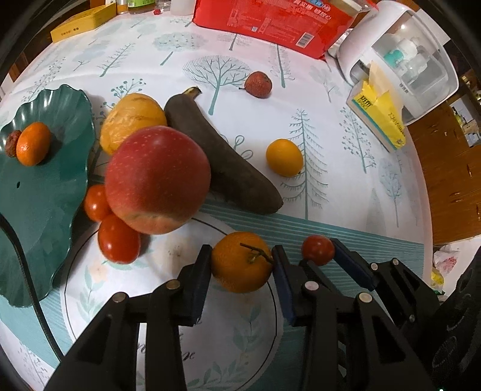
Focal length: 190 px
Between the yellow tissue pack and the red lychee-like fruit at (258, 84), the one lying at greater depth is the yellow tissue pack.
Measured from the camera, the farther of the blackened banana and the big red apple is the blackened banana.
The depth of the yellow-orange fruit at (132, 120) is 0.099 metres.
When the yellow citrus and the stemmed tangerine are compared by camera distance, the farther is the yellow citrus.
